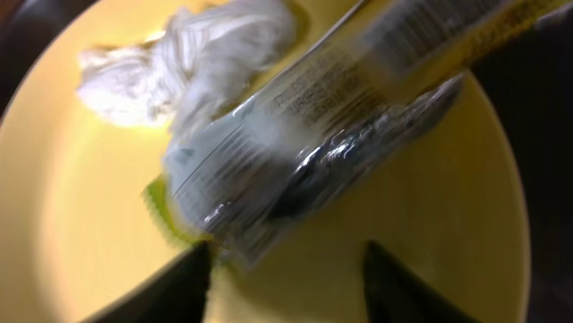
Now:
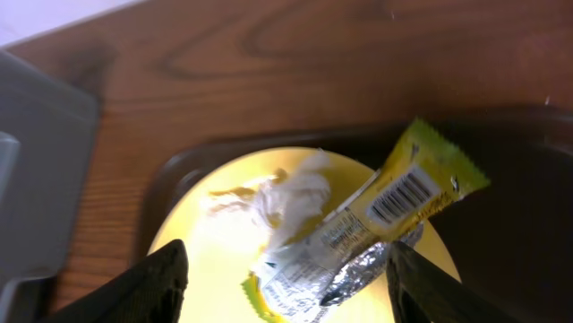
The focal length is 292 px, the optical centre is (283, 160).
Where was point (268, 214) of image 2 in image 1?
[184, 68]
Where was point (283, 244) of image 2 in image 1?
[211, 117]
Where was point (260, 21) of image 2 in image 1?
out of view
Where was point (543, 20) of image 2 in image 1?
out of view
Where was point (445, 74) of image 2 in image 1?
out of view
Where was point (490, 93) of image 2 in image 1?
out of view
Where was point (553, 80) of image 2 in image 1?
out of view
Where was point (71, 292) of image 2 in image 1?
out of view
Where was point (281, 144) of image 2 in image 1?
out of view
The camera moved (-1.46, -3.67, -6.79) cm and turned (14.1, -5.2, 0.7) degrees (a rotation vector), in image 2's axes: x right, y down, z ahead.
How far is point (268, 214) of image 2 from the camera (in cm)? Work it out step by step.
In image 1: (184, 68)
Lens distortion: small
With the camera's turn undone = (184, 68) rotated by (-14.1, 5.2, -0.7) degrees = (216, 145)
Shift in y = 145 - 214 = -69 px
Pixels from centre = 145 - 160 = -15 px
Depth = (focal length · move down - pixels from centre · move ahead) / shift = (292 · (-3.67) - (-15) · (-6.79)) / (-69) = (-1071.64 - 101.85) / (-69) = -1173.49 / (-69) = 17.0 cm
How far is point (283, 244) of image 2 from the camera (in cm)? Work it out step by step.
In image 1: (211, 117)
Lens distortion: small
With the camera's turn undone = (211, 117) rotated by (-14.1, 5.2, -0.7) degrees = (239, 190)
Shift in y = 190 - 244 = -54 px
Pixels from centre = 190 - 160 = 30 px
Depth = (focal length · move down - pixels from centre · move ahead) / shift = (292 · (-3.67) - 30 · (-6.79)) / (-54) = (-1071.64 - (-203.7)) / (-54) = -867.94 / (-54) = 16.1 cm
